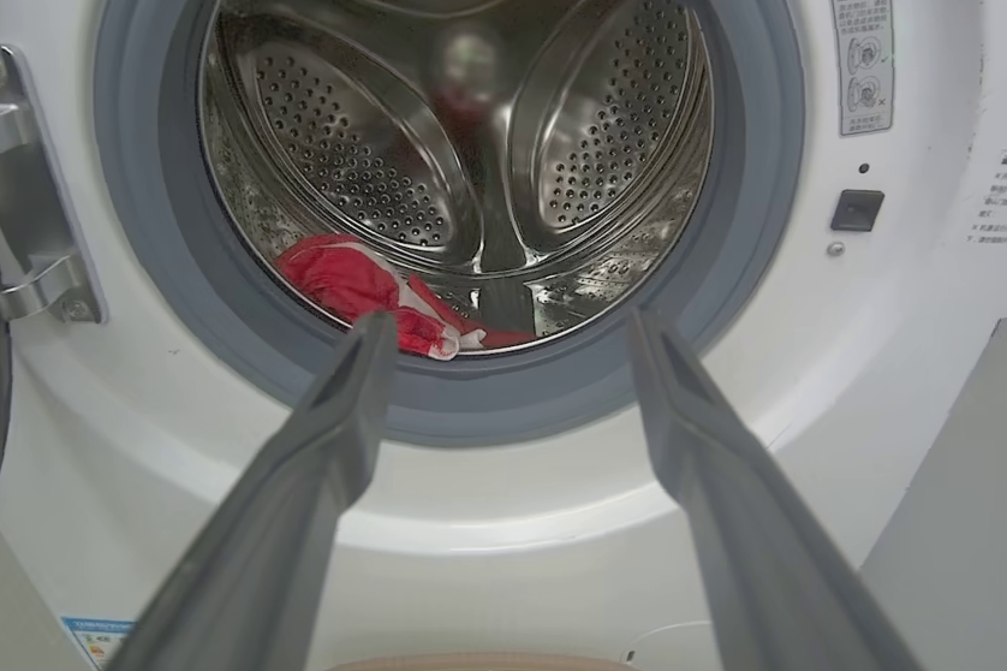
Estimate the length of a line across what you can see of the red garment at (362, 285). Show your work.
Physical span ≈ 17.2 cm
Endpoints: (292, 247), (476, 349)
Apparent span = sqrt((476 - 292)^2 + (349 - 247)^2) = 210 px
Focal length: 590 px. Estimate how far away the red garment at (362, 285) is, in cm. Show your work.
Depth = focal length * physical span / apparent span = 590 * 17.2 / 210 = 48.3 cm
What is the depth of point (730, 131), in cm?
30.8
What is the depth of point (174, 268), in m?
0.307
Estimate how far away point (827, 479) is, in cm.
37.9
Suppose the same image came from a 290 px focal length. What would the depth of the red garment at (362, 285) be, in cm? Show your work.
Depth = focal length * physical span / apparent span = 290 * 17.2 / 210 = 23.8 cm
